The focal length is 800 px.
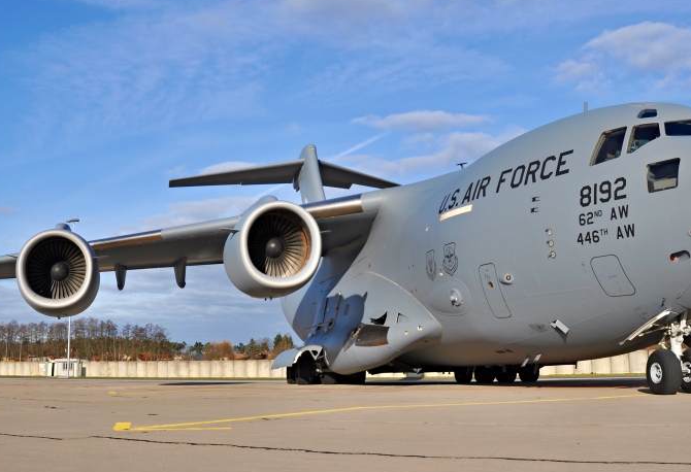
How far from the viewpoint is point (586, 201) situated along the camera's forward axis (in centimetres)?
1143

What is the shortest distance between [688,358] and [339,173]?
1267 cm

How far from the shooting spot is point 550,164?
12.2m

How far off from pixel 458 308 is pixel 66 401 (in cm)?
674

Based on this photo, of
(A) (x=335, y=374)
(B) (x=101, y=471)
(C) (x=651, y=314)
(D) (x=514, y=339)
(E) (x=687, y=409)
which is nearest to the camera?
(B) (x=101, y=471)

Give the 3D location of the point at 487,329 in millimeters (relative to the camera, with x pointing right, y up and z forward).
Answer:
(2406, -1585, 13707)

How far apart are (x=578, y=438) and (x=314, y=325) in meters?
13.4

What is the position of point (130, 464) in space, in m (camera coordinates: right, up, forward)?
(-1.22, -1.29, 4.54)

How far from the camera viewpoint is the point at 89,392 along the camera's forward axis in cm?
1382

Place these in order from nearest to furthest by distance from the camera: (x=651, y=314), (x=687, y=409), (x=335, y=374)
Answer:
1. (x=687, y=409)
2. (x=651, y=314)
3. (x=335, y=374)

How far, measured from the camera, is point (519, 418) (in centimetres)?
724

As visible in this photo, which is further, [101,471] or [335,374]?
[335,374]

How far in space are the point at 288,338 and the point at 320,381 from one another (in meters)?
57.7

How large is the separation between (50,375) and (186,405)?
153ft

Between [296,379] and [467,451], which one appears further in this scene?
[296,379]

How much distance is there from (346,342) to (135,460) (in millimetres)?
12040

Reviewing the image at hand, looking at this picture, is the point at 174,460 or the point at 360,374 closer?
the point at 174,460

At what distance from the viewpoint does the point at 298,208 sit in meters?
14.5

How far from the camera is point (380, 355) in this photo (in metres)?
15.9

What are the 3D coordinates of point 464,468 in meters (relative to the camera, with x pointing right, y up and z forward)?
(0.63, -1.24, 4.31)

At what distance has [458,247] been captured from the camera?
1391cm

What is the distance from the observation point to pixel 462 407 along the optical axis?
875 centimetres

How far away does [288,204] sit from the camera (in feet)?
47.3
